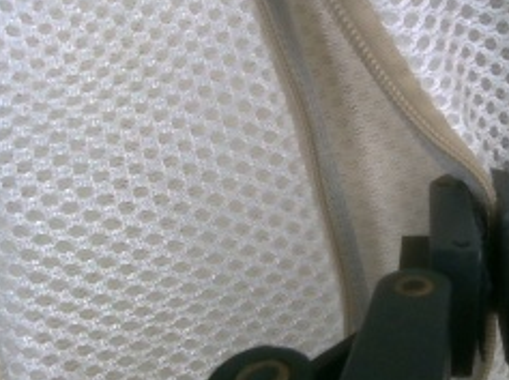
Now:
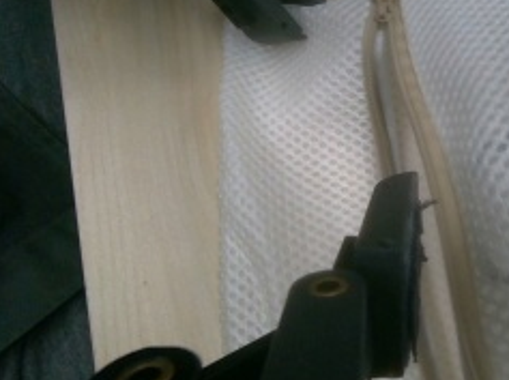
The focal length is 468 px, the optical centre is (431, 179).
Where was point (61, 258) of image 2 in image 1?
out of view
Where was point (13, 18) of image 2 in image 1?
out of view
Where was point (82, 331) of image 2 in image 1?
out of view
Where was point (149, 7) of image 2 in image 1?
out of view
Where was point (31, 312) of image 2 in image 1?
out of view
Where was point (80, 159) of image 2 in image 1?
out of view
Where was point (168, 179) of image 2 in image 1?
out of view
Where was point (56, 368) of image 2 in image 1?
out of view
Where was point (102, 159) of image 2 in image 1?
out of view
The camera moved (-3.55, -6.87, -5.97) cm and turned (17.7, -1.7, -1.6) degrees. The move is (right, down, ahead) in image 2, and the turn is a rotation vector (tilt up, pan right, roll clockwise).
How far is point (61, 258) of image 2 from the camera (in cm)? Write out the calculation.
Same point in image 1: out of view, so can't triangulate
Estimated depth ≈ 24.0 cm
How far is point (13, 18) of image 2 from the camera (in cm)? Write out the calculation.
Same point in image 1: out of view, so can't triangulate
Estimated depth ≈ 25.4 cm
